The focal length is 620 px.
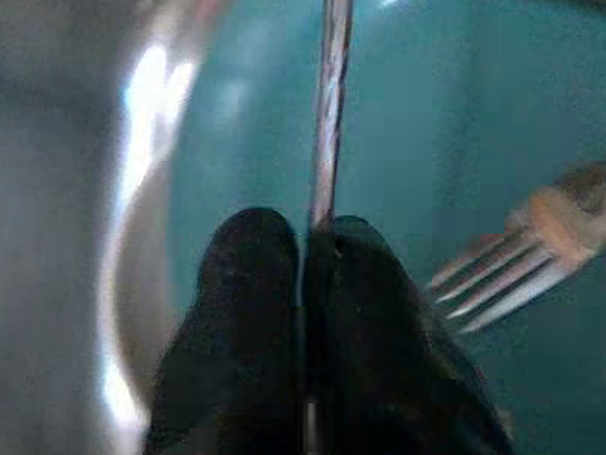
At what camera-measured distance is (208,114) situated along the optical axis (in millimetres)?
207

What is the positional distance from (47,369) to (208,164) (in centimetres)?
16.9

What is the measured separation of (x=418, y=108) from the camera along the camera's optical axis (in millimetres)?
187

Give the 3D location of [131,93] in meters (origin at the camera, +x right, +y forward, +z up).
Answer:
(-0.092, 0.319, 0.072)

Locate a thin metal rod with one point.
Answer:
[332, 47]

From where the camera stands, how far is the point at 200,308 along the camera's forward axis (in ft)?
0.245

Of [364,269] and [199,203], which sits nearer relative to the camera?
[364,269]

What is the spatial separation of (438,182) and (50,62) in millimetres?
217

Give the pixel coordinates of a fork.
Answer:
(558, 232)

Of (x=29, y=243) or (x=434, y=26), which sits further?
(x=29, y=243)

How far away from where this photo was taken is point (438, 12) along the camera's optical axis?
187 mm

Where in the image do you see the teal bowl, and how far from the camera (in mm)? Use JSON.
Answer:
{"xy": [465, 96], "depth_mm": 179}

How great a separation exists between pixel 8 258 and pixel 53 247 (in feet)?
0.076

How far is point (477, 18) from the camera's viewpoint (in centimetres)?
18.0

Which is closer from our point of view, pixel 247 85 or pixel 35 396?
pixel 247 85

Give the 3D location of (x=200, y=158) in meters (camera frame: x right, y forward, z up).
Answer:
(-0.035, 0.207, 0.024)

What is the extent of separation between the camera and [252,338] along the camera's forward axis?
0.068 m

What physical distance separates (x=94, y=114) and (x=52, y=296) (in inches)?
3.86

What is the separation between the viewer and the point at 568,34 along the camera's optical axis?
161mm

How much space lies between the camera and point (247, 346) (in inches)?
2.62
